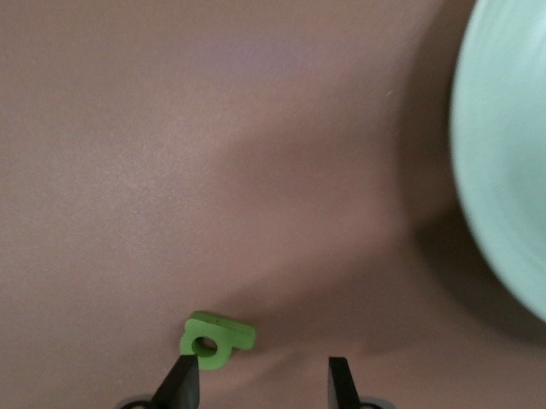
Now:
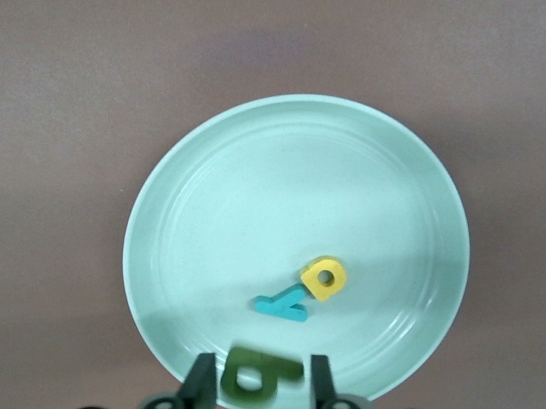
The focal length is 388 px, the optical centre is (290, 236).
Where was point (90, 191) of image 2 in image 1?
[350, 109]
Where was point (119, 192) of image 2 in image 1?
[389, 96]
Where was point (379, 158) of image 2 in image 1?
out of view
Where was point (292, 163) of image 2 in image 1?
out of view
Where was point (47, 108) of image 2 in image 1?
[274, 11]
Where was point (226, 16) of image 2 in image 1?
out of view
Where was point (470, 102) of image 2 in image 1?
out of view
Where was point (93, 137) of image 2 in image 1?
[340, 29]
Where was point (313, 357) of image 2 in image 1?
on the gripper
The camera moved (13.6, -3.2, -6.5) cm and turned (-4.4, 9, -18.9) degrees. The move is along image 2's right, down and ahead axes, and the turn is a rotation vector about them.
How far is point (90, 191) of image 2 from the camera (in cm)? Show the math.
Same point in image 1: (350, 109)
Lens distortion: small
Corrected for the turn = (350, 109) rotated by (4.4, -9, 18.9) degrees = (333, 95)
Shift in x = 333 - 90 = 243 px
Pixels from centre = 333 - 290 = 43 px
Depth = (focal length * move right - pixels from centre * move ahead) / shift = (388 * 13.6 - 43 * (-6.5)) / 243 = (5276.8 - (-279.5)) / 243 = 5556.3 / 243 = 22.9 cm
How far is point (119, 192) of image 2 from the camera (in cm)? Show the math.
Same point in image 1: (389, 96)
Lens distortion: small
Corrected for the turn = (389, 96) rotated by (4.4, -9, 18.9) degrees = (373, 98)
Shift in x = 373 - 119 = 254 px
Pixels from centre = 373 - 290 = 83 px
Depth = (focal length * move right - pixels from centre * move ahead) / shift = (388 * 13.6 - 83 * (-6.5)) / 254 = (5276.8 - (-539.5)) / 254 = 5816.3 / 254 = 22.9 cm
